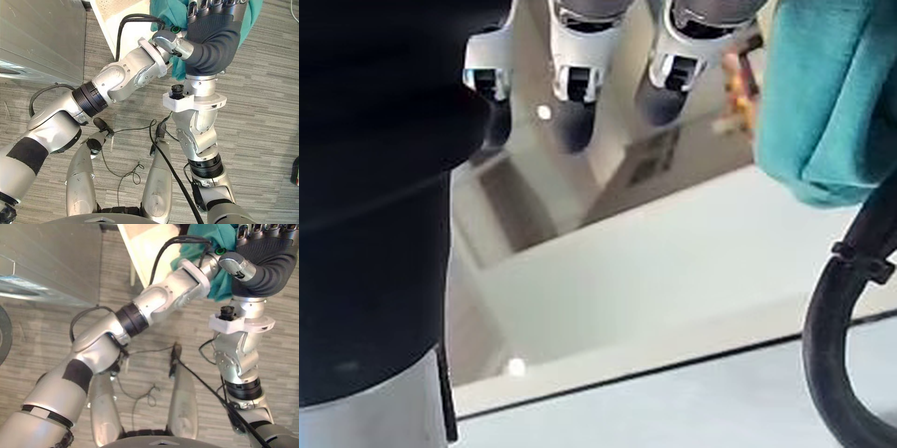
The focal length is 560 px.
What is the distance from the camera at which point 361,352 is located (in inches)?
2.18

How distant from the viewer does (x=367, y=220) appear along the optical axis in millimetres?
52

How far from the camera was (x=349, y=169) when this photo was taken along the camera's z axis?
4.9 cm

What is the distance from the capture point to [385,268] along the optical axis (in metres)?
0.05

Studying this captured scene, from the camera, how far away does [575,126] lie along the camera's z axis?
0.18 m

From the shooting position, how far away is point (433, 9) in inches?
2.17

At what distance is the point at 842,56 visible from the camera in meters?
0.13

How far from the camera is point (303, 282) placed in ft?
0.16

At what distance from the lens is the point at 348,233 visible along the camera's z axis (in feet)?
0.17

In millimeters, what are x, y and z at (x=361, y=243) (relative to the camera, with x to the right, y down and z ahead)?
(-23, 2, 52)

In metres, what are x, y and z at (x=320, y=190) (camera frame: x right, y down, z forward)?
(-0.025, -0.003, 0.047)

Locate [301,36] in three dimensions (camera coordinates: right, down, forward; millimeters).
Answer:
(-25, -16, 46)
